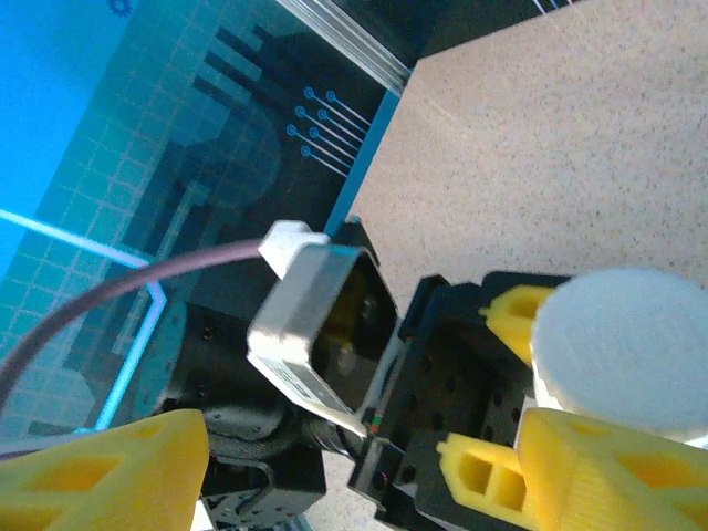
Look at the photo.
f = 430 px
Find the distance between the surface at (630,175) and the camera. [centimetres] It's roughly 37.5 cm from the lens.
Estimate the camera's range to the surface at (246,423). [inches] I'd say 7.9 in.
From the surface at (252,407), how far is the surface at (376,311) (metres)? That's roughly 0.092 m.
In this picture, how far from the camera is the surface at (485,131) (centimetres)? The surface at (485,131) sits about 54.8 cm away.
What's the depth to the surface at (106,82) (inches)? I'd estimate 23.8 in.
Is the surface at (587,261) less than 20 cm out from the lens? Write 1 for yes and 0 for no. 0
